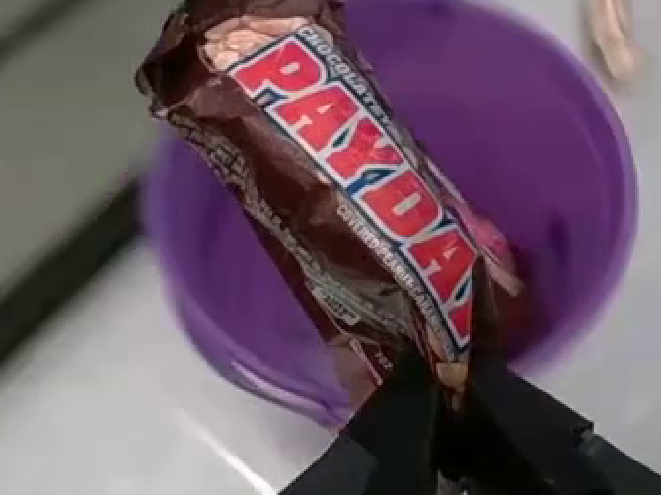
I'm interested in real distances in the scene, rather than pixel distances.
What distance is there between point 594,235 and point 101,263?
0.730 feet

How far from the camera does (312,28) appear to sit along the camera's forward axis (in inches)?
4.15

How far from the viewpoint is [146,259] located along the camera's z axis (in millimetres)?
311

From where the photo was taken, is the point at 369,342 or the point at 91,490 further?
the point at 91,490

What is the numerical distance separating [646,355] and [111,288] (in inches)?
9.66

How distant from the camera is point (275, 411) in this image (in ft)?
0.90

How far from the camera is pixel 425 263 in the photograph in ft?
0.33

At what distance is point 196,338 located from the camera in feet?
0.57

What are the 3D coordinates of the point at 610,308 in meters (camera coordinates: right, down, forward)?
(0.129, 0.028, 0.283)

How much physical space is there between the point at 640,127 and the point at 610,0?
0.278 ft

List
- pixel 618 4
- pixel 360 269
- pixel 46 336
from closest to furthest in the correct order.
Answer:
1. pixel 360 269
2. pixel 46 336
3. pixel 618 4

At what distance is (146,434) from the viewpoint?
27.3 centimetres

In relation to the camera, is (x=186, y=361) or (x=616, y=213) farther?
(x=186, y=361)

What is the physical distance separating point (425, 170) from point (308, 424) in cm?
18.7

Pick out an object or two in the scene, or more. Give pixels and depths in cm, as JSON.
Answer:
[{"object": "purple bucket", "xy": [559, 139], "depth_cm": 21.5}, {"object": "dark brown candy bar", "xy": [324, 178], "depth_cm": 9.8}]

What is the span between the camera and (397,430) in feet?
0.24

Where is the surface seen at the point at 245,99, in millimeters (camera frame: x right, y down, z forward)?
(-13, -22, 100)

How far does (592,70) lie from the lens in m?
0.35
